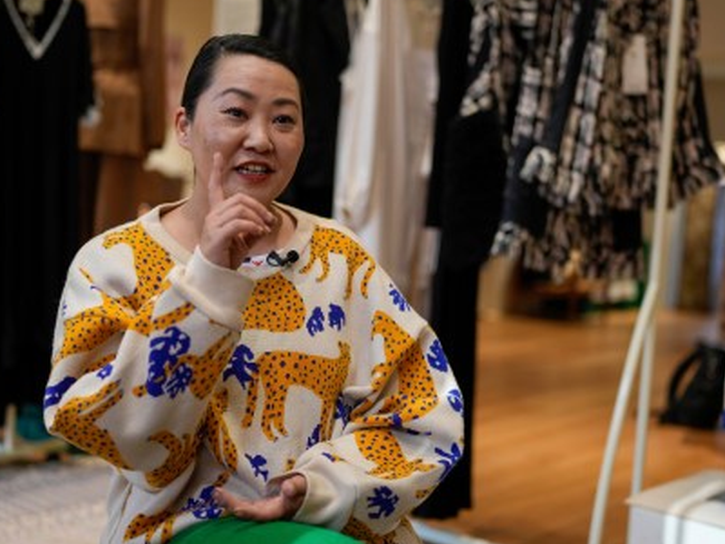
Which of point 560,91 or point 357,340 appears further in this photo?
point 560,91

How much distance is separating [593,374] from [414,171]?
13.5 ft

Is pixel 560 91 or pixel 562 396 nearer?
pixel 560 91

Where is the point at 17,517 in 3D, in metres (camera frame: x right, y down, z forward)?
(-1.08, 0.77, 3.36)

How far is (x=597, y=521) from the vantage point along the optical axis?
8.85 feet

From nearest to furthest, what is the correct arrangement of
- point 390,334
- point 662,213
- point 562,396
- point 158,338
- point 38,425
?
point 158,338 → point 390,334 → point 662,213 → point 38,425 → point 562,396

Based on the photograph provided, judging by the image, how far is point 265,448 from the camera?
1.49 meters

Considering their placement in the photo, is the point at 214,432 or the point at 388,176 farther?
the point at 388,176

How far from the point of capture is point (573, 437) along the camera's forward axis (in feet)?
16.5

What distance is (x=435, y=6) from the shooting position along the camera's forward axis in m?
3.32

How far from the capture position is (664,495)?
2.51m

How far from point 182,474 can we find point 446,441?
372 millimetres

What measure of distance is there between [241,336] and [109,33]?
2.84 metres

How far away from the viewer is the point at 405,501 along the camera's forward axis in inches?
58.3

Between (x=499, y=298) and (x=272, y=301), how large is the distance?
8766 mm

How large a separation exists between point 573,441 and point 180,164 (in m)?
5.77

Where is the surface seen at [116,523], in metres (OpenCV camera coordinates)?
(-0.35, 0.35, 1.52)

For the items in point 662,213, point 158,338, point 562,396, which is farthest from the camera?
point 562,396

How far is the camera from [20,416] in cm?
404

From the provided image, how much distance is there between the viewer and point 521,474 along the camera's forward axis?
14.1 feet

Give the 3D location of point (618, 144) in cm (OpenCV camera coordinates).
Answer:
(69, -35, 295)

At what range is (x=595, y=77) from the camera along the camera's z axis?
281 centimetres

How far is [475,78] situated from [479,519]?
5.06ft
